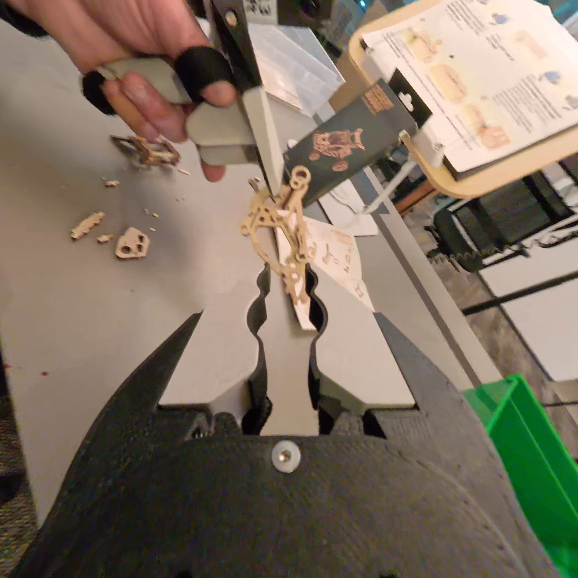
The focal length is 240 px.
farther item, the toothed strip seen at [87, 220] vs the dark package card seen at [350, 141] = The dark package card
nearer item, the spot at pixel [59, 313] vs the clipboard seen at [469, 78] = The spot at pixel [59, 313]
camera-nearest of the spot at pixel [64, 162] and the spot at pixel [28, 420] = The spot at pixel [28, 420]
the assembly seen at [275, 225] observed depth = 0.180m
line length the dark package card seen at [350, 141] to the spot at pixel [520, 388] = 0.421m
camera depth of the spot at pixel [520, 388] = 0.337m
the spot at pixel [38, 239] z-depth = 0.169m
